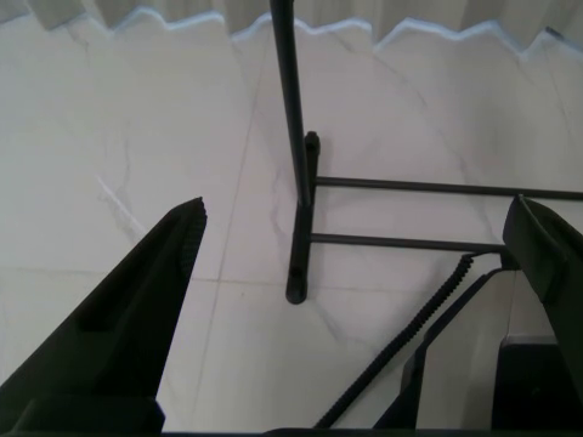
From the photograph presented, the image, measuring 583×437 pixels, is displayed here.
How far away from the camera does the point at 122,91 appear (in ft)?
3.492

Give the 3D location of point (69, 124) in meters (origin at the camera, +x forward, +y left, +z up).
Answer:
(1.020, 0.545, 0.233)

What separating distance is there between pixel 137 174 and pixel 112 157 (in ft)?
0.286

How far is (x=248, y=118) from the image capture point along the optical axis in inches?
39.21

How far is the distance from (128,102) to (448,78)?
33.03 inches

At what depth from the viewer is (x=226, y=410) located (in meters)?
0.690

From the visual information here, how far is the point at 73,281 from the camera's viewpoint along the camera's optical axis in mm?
823

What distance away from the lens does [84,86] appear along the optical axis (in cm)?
107.8

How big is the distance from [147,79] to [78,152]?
10.46 inches

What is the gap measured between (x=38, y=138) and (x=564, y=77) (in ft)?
4.457

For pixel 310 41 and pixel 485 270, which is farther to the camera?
pixel 310 41

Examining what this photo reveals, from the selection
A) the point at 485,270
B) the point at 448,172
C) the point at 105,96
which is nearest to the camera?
the point at 485,270

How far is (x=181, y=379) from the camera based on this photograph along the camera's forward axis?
72.0 centimetres

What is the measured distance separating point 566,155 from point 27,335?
47.68 inches

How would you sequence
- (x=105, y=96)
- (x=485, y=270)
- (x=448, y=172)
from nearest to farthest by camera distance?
(x=485, y=270) → (x=448, y=172) → (x=105, y=96)

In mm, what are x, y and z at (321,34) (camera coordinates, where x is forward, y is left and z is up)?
(1129, -87, 528)

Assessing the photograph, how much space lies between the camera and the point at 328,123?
3.194 ft

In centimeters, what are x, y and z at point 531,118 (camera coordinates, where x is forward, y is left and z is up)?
(94.2, -60.3, 25.2)

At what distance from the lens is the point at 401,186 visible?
2.837 ft

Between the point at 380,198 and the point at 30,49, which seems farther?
the point at 30,49

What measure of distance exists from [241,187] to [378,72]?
0.496 m

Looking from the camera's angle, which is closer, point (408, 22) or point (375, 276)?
point (375, 276)

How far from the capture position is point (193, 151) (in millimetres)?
958
